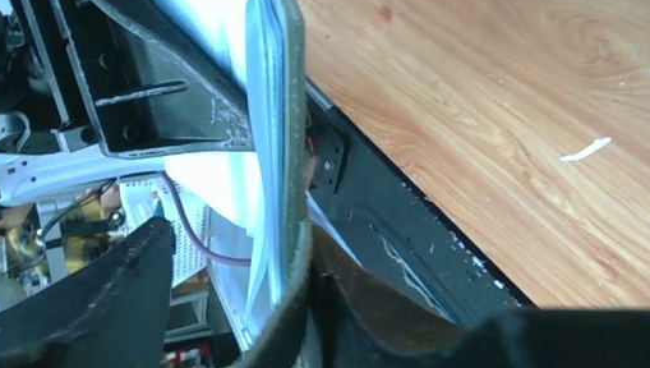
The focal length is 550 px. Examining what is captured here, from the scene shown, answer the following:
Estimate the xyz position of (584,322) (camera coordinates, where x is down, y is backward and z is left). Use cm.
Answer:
(0.9, -3.7, -1.6)

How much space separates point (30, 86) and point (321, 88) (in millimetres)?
351

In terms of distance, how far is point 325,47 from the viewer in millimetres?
570

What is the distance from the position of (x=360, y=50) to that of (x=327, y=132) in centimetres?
10.1

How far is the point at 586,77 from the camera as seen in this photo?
320 millimetres

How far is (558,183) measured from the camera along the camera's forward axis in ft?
1.148

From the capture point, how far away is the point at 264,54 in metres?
0.129

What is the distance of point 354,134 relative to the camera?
54.7 centimetres

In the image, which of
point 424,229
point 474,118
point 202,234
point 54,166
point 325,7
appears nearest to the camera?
point 474,118

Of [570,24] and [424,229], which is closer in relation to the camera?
[570,24]

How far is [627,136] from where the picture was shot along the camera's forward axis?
0.307 m

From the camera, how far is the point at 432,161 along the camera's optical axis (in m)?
0.450

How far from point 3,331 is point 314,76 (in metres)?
0.545

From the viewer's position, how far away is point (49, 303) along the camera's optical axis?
87 millimetres

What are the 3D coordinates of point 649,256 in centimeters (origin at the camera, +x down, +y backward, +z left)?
(3.7, -30.9, -16.8)

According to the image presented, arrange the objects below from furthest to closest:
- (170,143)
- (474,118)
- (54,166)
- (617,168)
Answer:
(54,166) → (474,118) → (617,168) → (170,143)

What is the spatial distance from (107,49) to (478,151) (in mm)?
280

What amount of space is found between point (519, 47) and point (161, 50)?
25.4 cm

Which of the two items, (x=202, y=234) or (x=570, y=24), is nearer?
(x=570, y=24)

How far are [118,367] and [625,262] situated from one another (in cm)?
29.9

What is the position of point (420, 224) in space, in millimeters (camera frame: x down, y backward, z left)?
(33, -478, -79)

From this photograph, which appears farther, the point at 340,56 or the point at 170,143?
the point at 340,56

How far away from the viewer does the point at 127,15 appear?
17.4 cm
